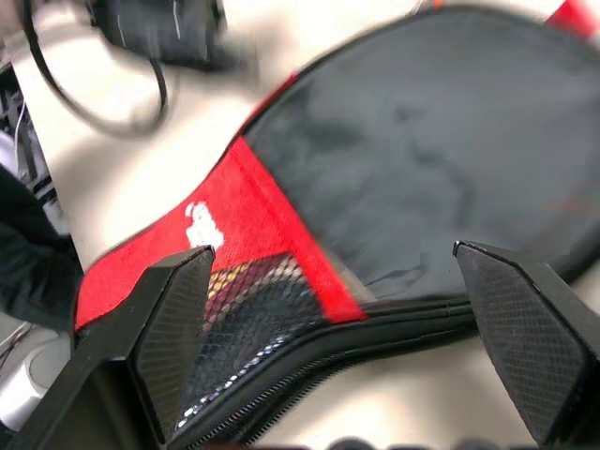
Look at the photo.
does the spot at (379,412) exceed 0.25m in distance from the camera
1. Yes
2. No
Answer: 2. No
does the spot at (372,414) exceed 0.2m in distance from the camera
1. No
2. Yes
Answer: 1. No
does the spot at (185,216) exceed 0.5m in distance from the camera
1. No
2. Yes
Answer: 1. No
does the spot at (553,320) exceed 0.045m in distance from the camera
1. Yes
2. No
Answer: 1. Yes
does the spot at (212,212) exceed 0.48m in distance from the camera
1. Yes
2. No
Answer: 2. No
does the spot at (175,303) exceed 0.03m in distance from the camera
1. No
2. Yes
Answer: 2. Yes
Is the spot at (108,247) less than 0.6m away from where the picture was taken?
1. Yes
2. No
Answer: 1. Yes
